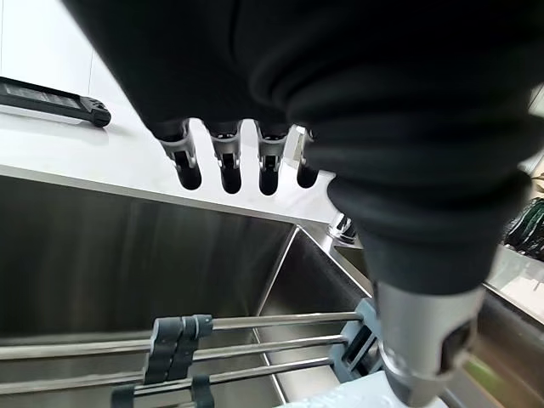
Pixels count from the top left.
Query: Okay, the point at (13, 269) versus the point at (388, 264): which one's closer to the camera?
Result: point at (388, 264)
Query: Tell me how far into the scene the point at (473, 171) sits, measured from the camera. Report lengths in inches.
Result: 1.8
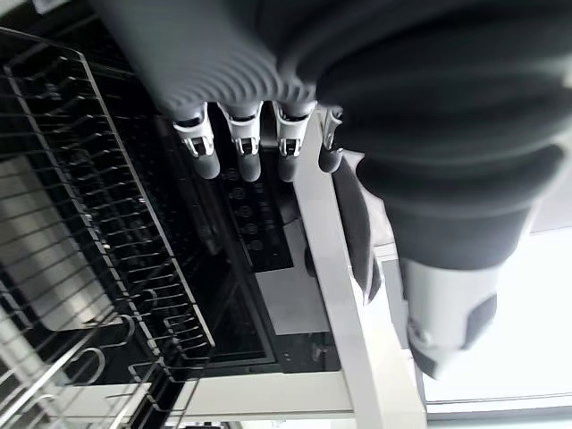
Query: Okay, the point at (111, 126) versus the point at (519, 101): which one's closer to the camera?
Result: point at (519, 101)
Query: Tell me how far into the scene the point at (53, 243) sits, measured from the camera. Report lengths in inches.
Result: 16.9
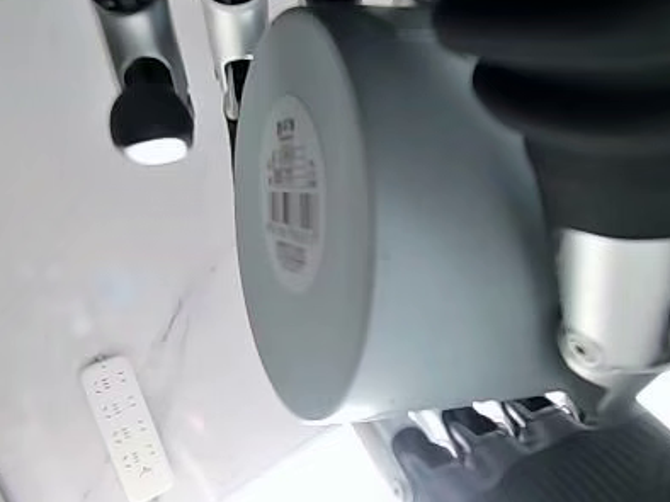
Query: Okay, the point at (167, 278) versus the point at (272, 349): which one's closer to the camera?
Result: point at (272, 349)
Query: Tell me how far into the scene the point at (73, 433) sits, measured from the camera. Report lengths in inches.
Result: 26.9
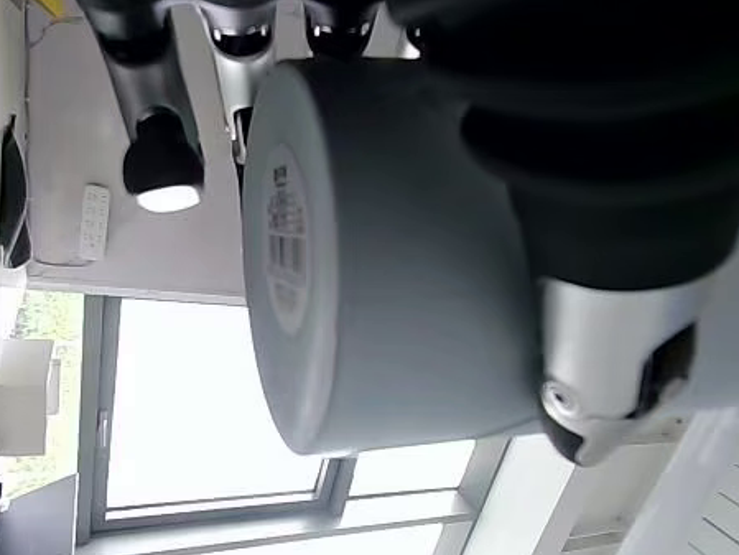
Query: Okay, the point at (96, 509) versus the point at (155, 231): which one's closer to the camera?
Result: point at (155, 231)
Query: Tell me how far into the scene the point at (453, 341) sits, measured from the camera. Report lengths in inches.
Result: 3.2
